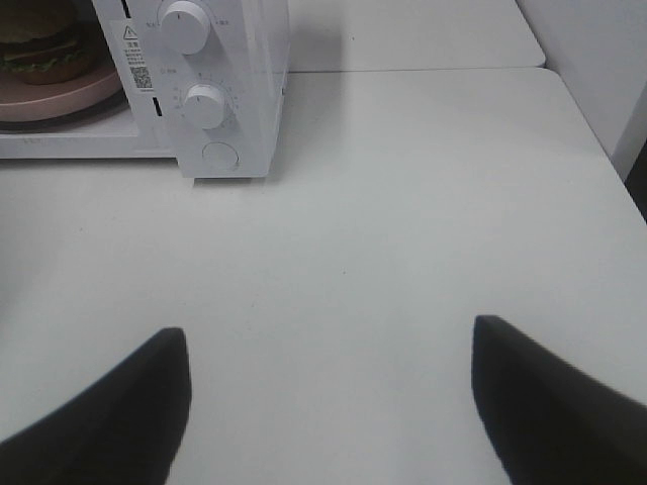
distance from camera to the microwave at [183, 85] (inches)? Around 17.7 inches.
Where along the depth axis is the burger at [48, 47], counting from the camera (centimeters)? About 55.0 centimeters.
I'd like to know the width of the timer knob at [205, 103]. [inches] It's about 1.5 inches across.
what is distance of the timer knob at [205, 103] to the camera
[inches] Estimated at 17.6 inches.
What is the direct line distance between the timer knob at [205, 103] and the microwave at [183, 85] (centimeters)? 2.7 centimeters or so.
